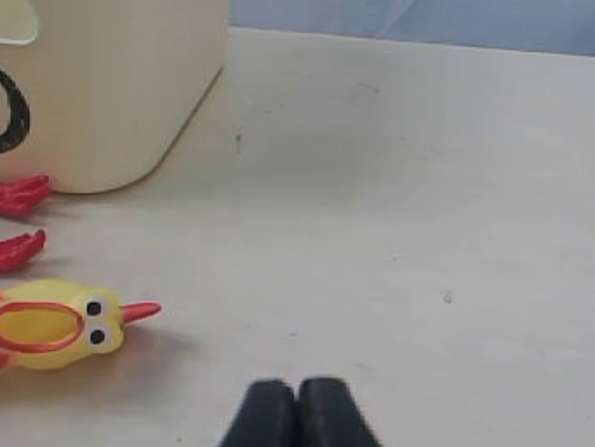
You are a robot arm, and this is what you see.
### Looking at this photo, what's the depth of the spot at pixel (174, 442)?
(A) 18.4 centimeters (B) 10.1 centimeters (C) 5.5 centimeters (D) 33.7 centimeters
D

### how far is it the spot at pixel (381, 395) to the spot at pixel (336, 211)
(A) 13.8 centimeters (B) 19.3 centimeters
A

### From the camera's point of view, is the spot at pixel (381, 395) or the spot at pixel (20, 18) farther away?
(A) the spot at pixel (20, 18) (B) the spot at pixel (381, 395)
A

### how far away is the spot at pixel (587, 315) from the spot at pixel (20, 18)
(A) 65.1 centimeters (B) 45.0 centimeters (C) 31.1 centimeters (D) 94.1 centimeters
C

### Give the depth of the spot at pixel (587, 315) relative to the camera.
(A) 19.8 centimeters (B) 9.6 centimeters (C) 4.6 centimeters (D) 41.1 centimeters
D

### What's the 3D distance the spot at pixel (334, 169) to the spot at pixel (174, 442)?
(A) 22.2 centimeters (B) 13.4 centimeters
A

